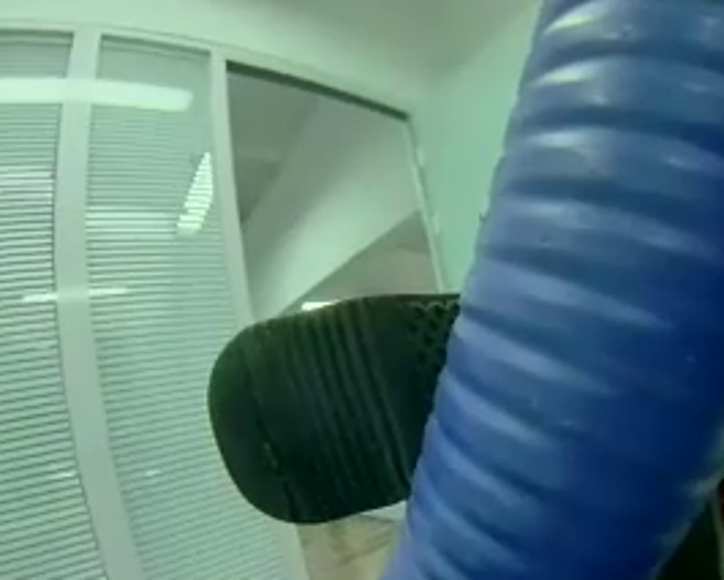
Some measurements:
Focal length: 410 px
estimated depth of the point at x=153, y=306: 112.3 centimeters
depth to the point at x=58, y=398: 90.3 centimeters
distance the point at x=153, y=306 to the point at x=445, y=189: 131.1 centimeters
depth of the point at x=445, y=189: 187.7 centimeters
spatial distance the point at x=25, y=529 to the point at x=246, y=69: 168.4 centimeters
